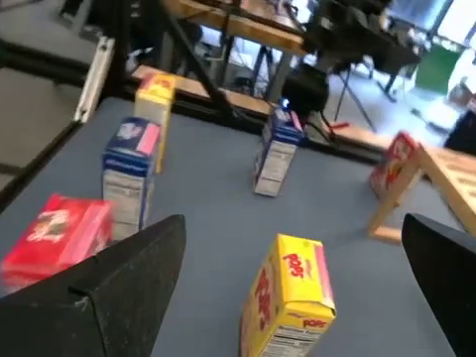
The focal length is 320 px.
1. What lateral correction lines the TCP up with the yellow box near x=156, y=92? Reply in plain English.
Taken left-right from the claw, the yellow box near x=156, y=92 is located 15.6 centimeters left.
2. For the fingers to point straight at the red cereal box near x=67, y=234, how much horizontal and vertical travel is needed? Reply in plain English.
To point right at the red cereal box near x=67, y=234, I need to shift 14.3 centimeters left and 5.4 centimeters down.
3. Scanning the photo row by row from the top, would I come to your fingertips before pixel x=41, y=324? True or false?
True.
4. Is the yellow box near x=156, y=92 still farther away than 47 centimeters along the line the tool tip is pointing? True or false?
false
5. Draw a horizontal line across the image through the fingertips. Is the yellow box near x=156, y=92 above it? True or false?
True.
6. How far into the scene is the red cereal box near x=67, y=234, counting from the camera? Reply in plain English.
The photo places the red cereal box near x=67, y=234 at a depth of 20.9 centimeters.
